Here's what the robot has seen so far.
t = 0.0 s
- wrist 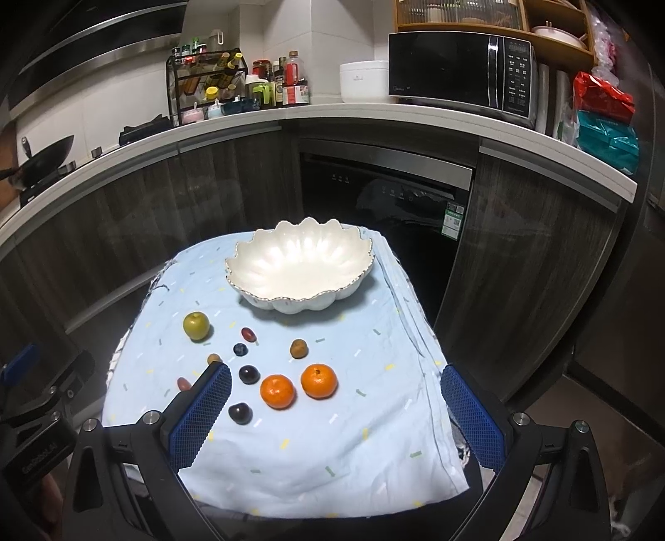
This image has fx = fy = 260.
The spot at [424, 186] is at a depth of 53.6 centimeters.
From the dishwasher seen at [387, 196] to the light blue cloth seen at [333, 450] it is 58.6 centimeters.
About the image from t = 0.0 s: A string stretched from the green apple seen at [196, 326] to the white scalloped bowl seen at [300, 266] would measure 25.3 centimeters.
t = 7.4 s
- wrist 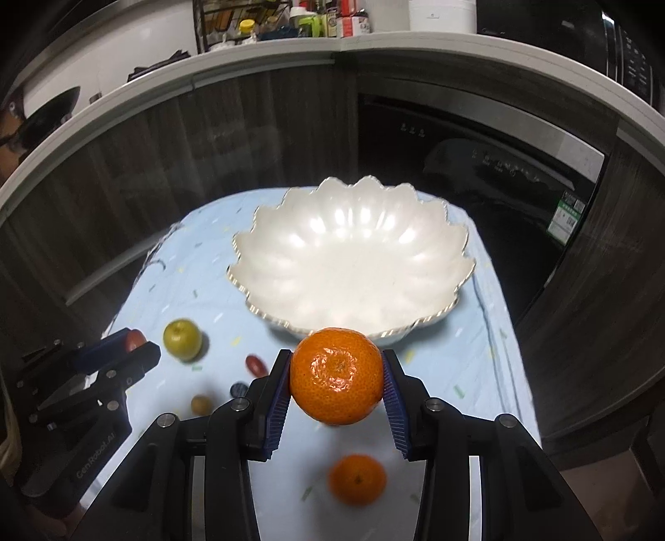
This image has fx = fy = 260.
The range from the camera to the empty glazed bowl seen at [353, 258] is 34.7 centimeters.
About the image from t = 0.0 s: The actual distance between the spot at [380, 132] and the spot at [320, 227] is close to 28.7 centimeters.
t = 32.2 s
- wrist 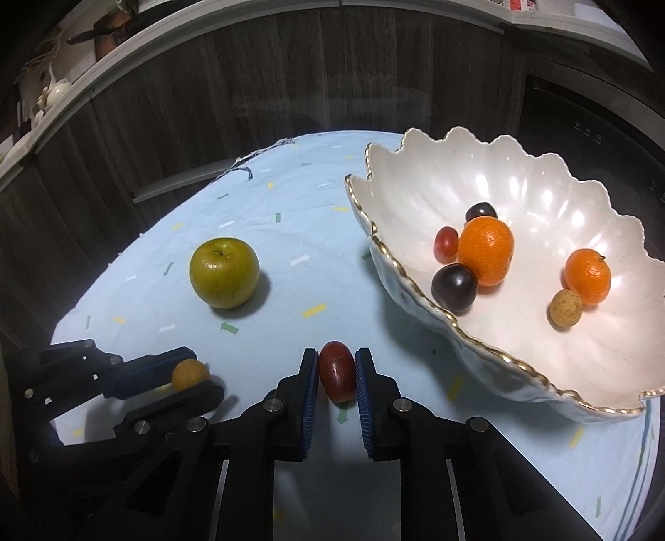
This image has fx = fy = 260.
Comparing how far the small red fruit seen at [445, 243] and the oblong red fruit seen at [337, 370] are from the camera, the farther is the small red fruit.
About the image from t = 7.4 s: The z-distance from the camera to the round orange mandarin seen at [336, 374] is 9.3 centimeters.
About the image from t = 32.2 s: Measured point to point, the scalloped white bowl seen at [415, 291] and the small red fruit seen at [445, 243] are 9.7 centimeters apart.
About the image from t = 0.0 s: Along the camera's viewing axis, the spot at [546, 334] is 44.1 centimeters out.
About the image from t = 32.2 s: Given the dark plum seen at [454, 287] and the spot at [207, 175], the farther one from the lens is the spot at [207, 175].
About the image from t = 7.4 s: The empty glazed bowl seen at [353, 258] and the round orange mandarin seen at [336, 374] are 26.5 centimeters apart.
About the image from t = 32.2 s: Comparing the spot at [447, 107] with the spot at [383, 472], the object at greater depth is the spot at [447, 107].
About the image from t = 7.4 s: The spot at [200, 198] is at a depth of 54.9 centimeters.
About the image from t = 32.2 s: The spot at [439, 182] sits 21.3 centimeters from the camera.
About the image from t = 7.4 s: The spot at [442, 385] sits 22.4 centimeters from the camera.
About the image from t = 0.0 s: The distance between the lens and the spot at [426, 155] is 49.0 centimeters.
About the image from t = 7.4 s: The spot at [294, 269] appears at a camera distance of 33.8 centimeters.
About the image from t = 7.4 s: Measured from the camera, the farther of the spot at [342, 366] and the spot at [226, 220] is the spot at [226, 220].
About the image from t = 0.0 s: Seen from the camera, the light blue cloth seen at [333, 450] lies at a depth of 25.2 centimeters.
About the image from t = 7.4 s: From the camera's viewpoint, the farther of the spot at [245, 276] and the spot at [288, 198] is the spot at [288, 198].
